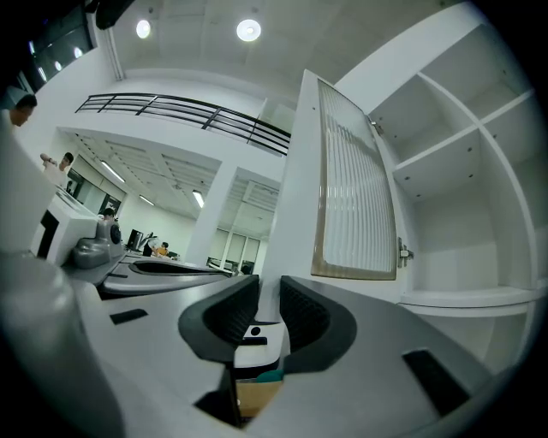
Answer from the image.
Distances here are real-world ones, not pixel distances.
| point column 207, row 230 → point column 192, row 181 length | 1.9 m |
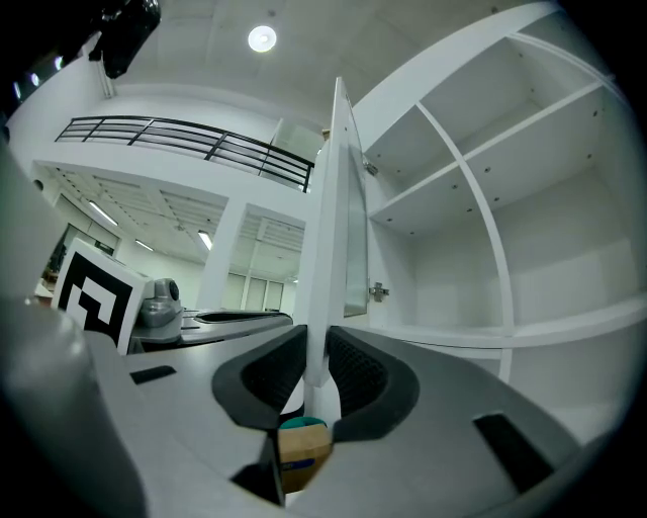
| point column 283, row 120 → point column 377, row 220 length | 3.6 m |
